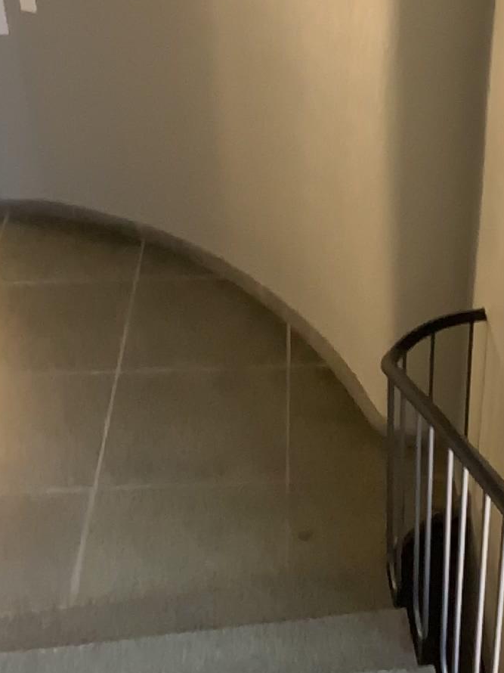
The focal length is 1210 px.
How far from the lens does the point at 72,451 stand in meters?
4.83

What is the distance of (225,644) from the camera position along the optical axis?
11.9 ft

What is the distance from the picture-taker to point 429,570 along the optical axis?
3.46m

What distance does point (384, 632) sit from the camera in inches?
145

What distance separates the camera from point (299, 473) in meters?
4.63

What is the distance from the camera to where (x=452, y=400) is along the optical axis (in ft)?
13.2

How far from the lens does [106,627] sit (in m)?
3.80

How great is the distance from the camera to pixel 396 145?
3937 mm

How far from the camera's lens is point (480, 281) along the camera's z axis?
356 centimetres
